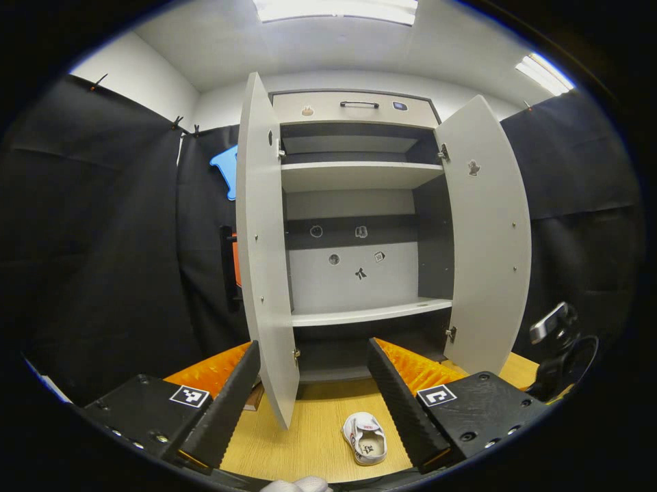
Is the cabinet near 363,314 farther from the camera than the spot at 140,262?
No.
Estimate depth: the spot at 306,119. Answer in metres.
0.538 m.
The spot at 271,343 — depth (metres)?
0.302 m.
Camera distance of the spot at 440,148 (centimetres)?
55.2 cm.
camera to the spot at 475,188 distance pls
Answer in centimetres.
42.6 cm.
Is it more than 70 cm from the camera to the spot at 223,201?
Yes.
